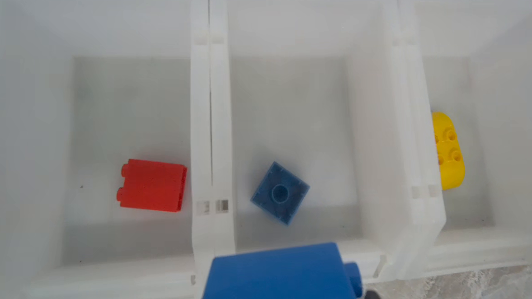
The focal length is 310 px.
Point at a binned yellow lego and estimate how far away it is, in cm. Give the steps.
Pixel: (446, 149)
Edges: (444, 114), (455, 187)
Size in pixels = √((455 − 444)² + (187 − 114)²) = 74 px
True size ≈ 5.7 cm
Depth = focal length × true size ÷ size in pixels = 310 × 5.7 ÷ 74 = 23.9 cm
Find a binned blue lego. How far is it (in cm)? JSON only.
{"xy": [280, 192], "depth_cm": 22.2}
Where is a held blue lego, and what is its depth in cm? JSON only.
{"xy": [275, 293], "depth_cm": 7.6}
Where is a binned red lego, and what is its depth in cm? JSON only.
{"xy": [153, 185], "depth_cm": 21.6}
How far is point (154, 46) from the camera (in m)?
0.228
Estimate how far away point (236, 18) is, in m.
0.198
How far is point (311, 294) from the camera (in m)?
0.075
